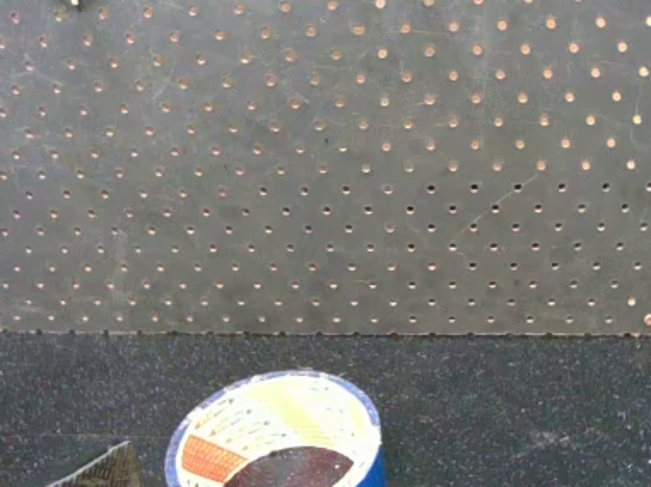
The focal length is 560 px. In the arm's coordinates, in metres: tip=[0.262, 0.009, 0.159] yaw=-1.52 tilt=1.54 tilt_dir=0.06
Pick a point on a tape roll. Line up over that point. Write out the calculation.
Tape roll: pixel (274, 455)
Where the gripper would land: below the image
Offset right in the image ≈ -0.074 m
Offset up in the image ≈ 0.136 m
Image right, in the arm's axes = (cos(yaw), sin(yaw)) = (cos(-1.52), sin(-1.52)) = (0.051, -0.999)
Image up, in the arm's axes = (-sin(yaw), cos(yaw)) = (0.999, 0.051)
Move = offset right × image right + offset up × image up = -0.074 × (0.051, -0.999) + 0.136 × (0.999, 0.051) = (0.132, 0.081) m
Target = tip + move = (0.262, 0.009) + (0.132, 0.081) = (0.394, 0.090) m
Length of the move = √(0.132² + 0.081²) = 0.155 m
Lined up already (within 0.02 m)? 0.155 ≥ 0.02, so no
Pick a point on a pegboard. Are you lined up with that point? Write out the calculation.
Pegboard: pixel (563, 147)
Where the gripper would land: below the image
Offset right in the image ≈ 0.086 m
Offset up in the image ≈ 0.241 m
Image right, in the arm's axes = (cos(yaw), sin(yaw)) = (cos(-1.52), sin(-1.52)) = (0.051, -0.999)
Image up, in the arm's axes = (-sin(yaw), cos(yaw)) = (0.999, 0.051)
Move = offset right × image right + offset up × image up = 0.086 × (0.051, -0.999) + 0.241 × (0.999, 0.051) = (0.245, -0.074) m
Target = tip + move = (0.262, 0.009) + (0.245, -0.074) = (0.507, -0.065) m
Length of the move = √(0.245² + (-0.074)²) = 0.256 m
Lined up (within 0.02 m)? 0.256 ≥ 0.02, so no
